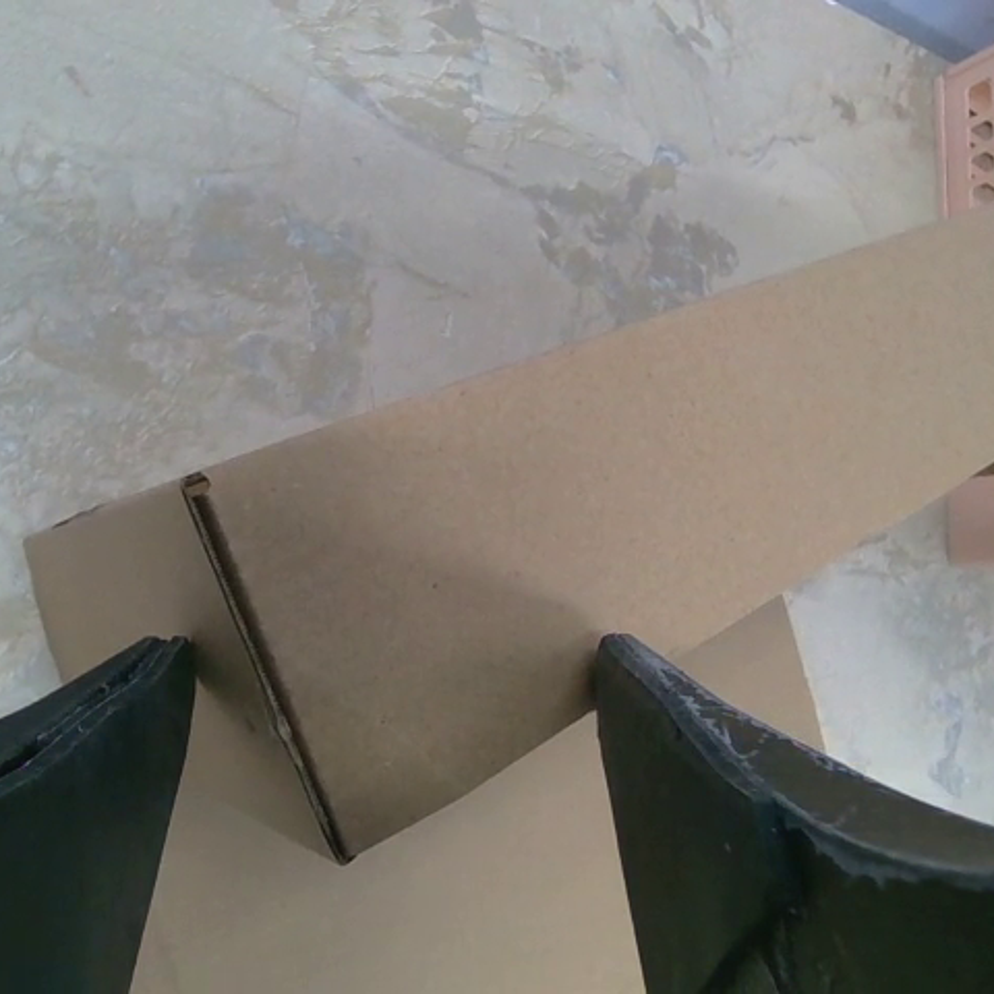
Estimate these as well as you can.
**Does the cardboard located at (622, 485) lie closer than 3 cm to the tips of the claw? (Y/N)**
N

